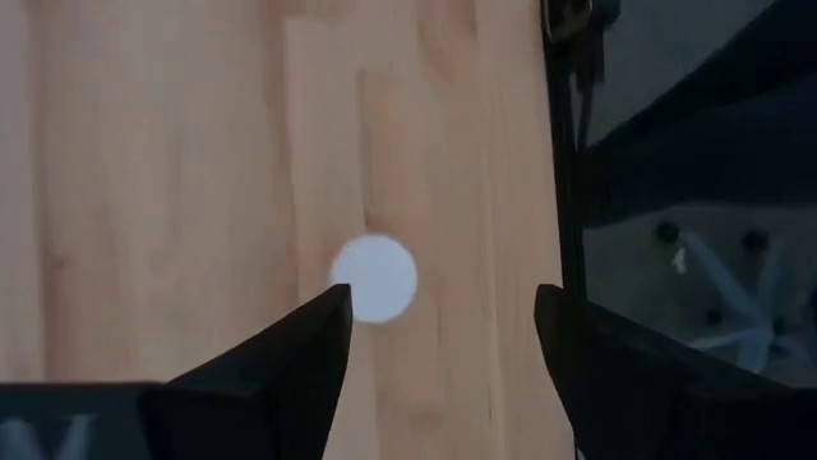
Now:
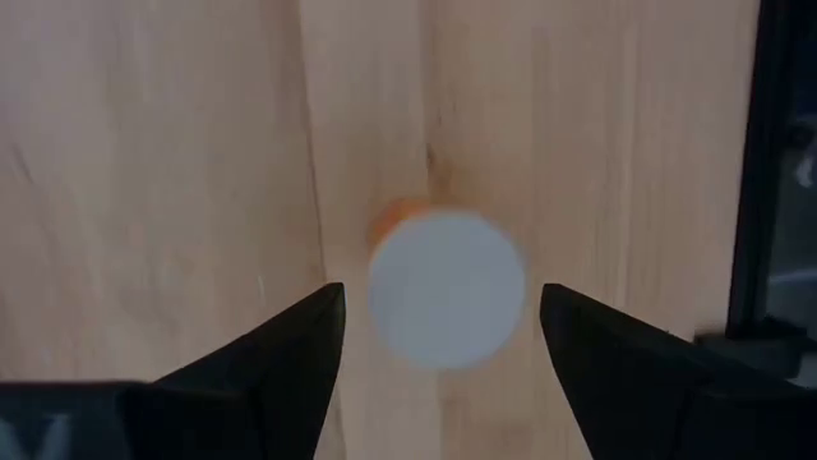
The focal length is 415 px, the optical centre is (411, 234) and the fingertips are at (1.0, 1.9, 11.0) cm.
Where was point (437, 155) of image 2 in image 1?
[371, 214]
